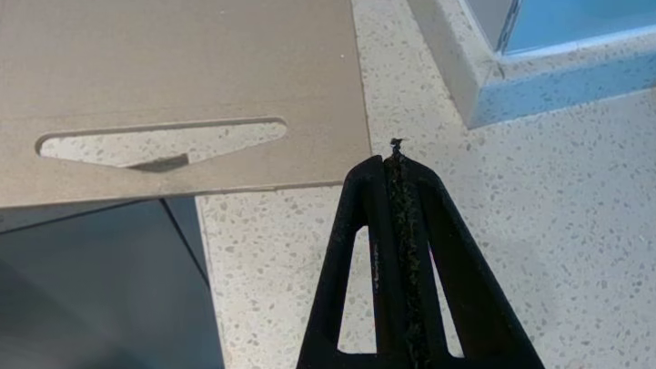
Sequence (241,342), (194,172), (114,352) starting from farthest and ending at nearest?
(114,352) > (194,172) > (241,342)

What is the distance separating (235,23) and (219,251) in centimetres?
16.9

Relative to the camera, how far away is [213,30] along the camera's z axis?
40.2 cm

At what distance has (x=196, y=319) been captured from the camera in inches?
26.03

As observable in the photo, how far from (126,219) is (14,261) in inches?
3.78

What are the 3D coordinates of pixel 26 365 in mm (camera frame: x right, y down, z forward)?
(-344, 207, 657)

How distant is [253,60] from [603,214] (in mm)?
239

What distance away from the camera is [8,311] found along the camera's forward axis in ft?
1.686

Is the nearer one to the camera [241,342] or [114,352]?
[241,342]

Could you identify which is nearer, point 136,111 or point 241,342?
point 241,342

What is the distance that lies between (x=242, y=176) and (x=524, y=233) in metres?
0.167

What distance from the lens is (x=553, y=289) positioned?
1.033 ft

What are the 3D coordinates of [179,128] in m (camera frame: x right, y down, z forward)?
(-0.094, -0.034, 0.368)

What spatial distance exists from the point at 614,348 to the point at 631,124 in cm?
15.1

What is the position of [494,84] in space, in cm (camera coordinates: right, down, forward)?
(9.5, -5.7, 33.4)

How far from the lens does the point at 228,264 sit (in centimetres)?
32.1

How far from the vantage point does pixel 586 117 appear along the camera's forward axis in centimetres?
37.2

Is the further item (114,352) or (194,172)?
(114,352)

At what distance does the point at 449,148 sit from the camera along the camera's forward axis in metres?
0.360

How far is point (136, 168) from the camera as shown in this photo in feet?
1.164

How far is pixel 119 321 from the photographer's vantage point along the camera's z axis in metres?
0.602

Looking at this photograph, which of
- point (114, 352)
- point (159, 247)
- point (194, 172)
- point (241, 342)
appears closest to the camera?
point (241, 342)

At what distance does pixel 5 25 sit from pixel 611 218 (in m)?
0.415
